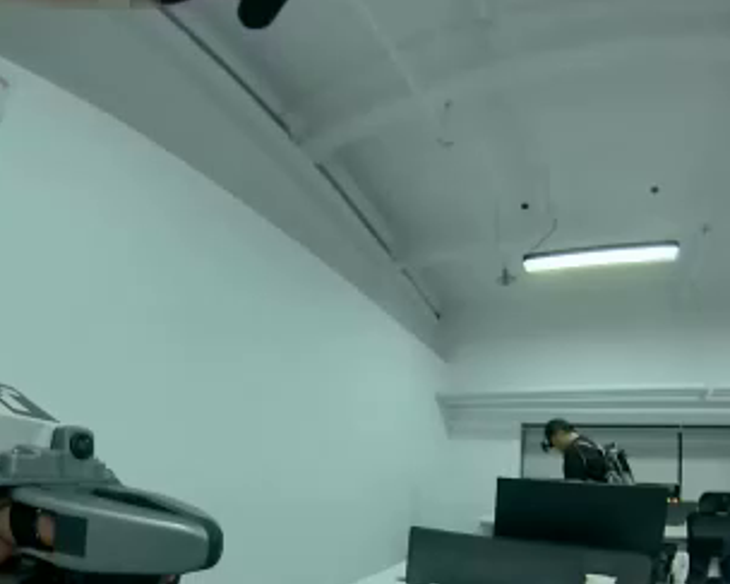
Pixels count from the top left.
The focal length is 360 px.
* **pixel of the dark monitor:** [579, 515]
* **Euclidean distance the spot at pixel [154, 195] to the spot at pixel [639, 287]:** 4.50 m.
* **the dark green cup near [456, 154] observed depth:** Not visible.
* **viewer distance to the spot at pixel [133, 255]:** 1.35 m.
